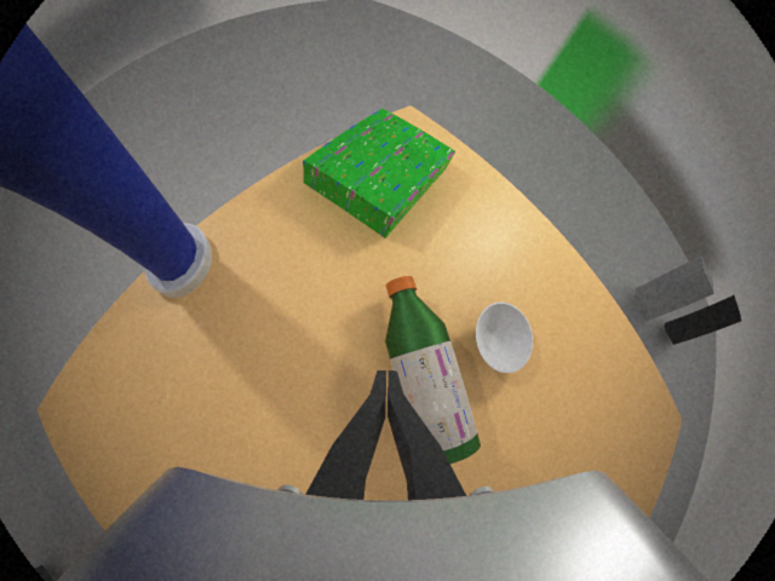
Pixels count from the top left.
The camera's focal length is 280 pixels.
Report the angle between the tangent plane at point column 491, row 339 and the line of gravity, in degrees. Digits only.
89

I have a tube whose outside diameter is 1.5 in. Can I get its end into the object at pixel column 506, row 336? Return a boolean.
true

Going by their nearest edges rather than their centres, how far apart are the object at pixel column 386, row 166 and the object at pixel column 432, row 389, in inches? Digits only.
2.7

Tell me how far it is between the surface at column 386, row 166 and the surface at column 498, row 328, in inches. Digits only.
9.7

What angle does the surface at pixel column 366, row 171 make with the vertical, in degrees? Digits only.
90

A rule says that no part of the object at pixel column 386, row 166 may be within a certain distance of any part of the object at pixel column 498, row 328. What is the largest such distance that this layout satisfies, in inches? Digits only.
5.6

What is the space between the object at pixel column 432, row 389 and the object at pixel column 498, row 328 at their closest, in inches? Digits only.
1.3

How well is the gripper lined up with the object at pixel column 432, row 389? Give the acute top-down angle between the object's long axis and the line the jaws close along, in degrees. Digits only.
73

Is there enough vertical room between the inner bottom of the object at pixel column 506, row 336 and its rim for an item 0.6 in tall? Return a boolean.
true

